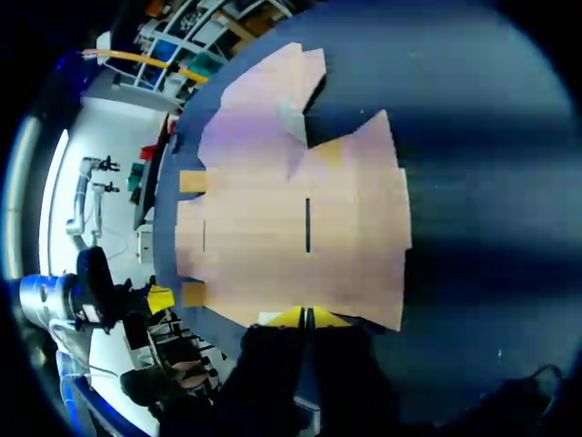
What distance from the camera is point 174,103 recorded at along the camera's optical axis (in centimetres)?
214.8

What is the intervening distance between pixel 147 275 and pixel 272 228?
3.11m

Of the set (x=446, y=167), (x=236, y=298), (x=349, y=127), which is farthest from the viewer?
(x=236, y=298)

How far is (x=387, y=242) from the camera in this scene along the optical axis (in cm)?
11.8

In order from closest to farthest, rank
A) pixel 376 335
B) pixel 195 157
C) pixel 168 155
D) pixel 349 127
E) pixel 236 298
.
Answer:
1. pixel 376 335
2. pixel 349 127
3. pixel 236 298
4. pixel 195 157
5. pixel 168 155

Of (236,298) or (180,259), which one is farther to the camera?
(180,259)

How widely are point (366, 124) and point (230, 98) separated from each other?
274 mm

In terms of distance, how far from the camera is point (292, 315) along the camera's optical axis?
0.09 m

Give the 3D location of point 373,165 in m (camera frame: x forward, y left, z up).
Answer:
(0.126, -0.050, 0.050)

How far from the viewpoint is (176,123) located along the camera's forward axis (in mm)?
536

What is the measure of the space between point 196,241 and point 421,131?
32.8 cm

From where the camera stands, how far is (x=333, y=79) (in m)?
0.15

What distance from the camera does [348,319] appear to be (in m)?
0.13

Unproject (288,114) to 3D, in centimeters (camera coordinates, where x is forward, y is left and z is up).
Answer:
(17.6, 1.7, 12.8)

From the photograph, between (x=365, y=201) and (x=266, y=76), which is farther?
(x=266, y=76)

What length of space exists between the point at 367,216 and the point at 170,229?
0.46 metres

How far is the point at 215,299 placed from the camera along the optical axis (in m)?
0.24

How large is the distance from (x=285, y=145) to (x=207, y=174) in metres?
0.17

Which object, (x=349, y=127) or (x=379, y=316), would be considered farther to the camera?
(x=349, y=127)

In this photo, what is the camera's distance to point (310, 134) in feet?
0.53

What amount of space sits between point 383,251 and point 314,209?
0.211ft

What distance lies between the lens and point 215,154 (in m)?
0.26

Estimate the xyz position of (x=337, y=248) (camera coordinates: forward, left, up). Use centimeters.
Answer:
(14.0, -2.5, -1.1)
